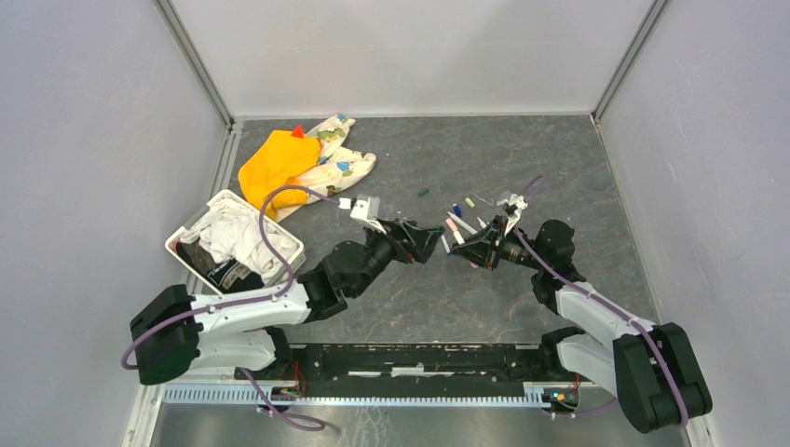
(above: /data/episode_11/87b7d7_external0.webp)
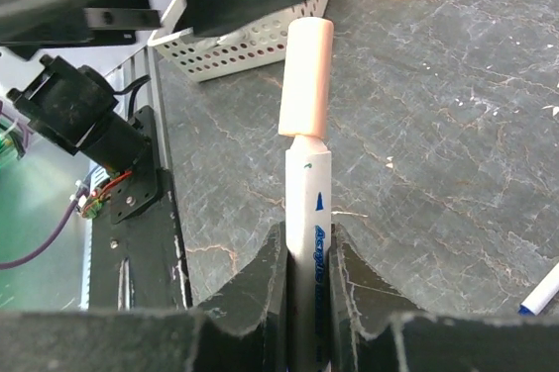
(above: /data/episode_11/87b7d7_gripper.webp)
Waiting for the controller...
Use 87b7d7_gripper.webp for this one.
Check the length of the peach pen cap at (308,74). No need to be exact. 31 mm
